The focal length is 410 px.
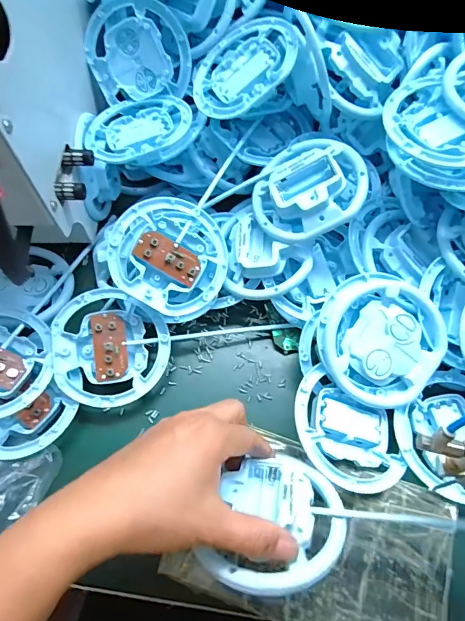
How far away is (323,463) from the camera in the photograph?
1.014 ft

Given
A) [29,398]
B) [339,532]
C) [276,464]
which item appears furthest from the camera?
[29,398]

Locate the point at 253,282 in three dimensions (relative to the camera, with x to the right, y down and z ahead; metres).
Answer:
(0.020, -0.027, 0.395)

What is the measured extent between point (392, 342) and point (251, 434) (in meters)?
0.148

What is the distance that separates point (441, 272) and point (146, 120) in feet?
1.062

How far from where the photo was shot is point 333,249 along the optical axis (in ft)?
1.323

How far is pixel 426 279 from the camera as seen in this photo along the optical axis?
35.7 cm

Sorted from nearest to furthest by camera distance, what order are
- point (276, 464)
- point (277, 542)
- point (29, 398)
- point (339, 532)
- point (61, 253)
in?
1. point (277, 542)
2. point (339, 532)
3. point (276, 464)
4. point (29, 398)
5. point (61, 253)

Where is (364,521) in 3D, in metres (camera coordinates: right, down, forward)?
(0.101, 0.161, 0.311)

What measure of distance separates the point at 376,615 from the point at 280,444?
0.427 feet

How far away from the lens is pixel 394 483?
0.320 metres

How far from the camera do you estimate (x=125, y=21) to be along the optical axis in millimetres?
394

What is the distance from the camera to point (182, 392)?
38.1cm

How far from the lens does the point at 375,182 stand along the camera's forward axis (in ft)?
1.386

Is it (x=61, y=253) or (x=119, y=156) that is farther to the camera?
(x=61, y=253)

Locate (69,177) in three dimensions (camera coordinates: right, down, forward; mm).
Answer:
(-152, -123, 379)

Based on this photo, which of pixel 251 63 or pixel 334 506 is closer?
pixel 334 506

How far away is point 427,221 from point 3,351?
1.333 ft

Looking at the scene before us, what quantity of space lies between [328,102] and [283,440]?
0.303 meters

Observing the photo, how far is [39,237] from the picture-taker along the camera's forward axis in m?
0.418

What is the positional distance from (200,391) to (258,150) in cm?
25.0

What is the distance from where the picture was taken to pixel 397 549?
11.93 inches

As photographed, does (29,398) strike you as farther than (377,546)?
Yes
